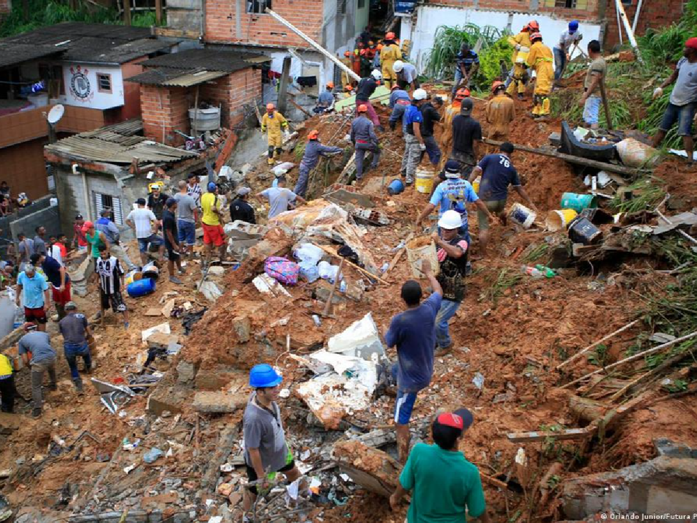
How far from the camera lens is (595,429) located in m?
5.05

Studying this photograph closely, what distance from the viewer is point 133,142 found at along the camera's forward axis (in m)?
18.2

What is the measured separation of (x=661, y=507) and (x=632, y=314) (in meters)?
2.34

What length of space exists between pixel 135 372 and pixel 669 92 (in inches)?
390

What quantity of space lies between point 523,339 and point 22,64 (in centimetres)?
2126

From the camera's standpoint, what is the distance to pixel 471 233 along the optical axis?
945cm

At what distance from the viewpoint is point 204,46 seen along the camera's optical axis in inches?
907

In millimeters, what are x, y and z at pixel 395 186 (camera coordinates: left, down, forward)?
(-852, -1361, 11688)

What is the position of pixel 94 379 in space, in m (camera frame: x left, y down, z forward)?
(3.68, 1.71, 9.30)

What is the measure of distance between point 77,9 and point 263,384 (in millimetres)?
27046

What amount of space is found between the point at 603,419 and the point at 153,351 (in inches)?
261

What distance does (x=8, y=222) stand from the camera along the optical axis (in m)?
18.1

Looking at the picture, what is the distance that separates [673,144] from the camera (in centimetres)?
956

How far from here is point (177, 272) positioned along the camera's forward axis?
472 inches

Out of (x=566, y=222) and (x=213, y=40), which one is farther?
(x=213, y=40)

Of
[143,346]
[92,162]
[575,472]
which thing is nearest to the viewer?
[575,472]

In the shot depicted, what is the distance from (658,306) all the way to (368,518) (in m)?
3.35

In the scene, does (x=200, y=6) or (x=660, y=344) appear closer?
(x=660, y=344)

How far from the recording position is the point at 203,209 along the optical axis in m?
11.0

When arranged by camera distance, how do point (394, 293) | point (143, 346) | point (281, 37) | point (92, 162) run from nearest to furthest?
point (394, 293)
point (143, 346)
point (92, 162)
point (281, 37)

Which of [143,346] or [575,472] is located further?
[143,346]

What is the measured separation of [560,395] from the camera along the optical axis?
5699 mm

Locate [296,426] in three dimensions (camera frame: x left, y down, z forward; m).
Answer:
(0.52, 1.65, 6.43)
